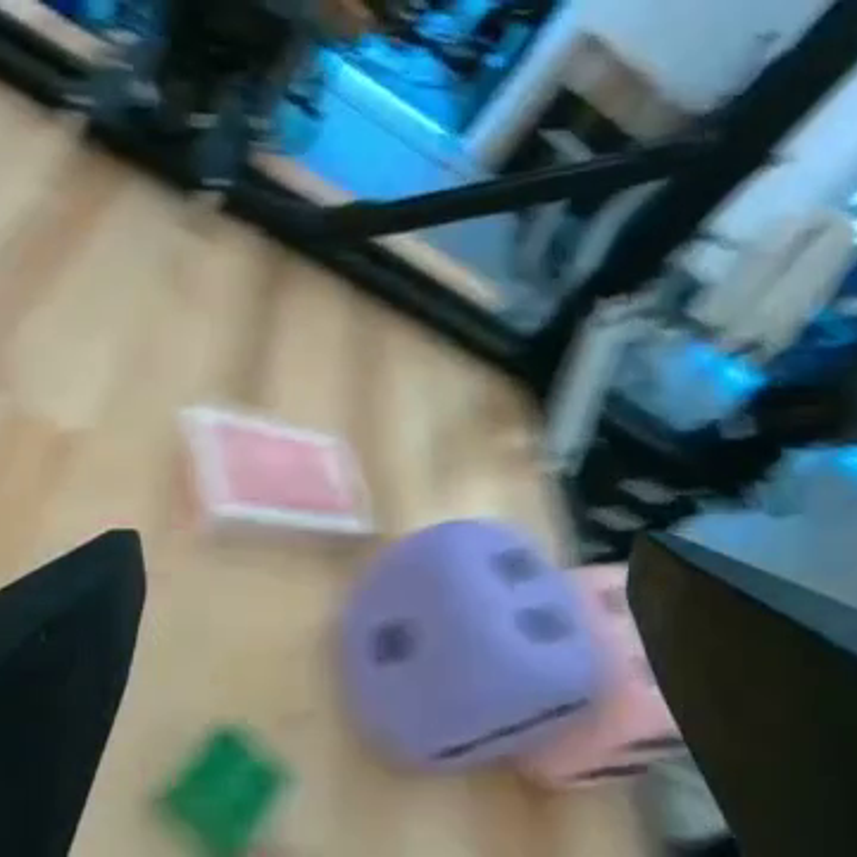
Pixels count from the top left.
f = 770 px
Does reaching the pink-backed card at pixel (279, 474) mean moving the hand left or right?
Left.
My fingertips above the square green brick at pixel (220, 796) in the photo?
Yes.
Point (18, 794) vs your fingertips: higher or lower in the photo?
In the photo, point (18, 794) appears lower than the fingertips.
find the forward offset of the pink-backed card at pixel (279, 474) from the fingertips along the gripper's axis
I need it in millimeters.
250 mm.
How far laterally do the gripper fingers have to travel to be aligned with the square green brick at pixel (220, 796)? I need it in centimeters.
From here, 4.5 cm to the left.
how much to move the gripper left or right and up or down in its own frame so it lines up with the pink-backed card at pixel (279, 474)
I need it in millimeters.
The gripper should go 35 mm to the left and 91 mm down.
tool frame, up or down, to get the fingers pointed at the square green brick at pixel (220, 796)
Move down.
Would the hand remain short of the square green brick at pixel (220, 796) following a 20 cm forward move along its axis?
No
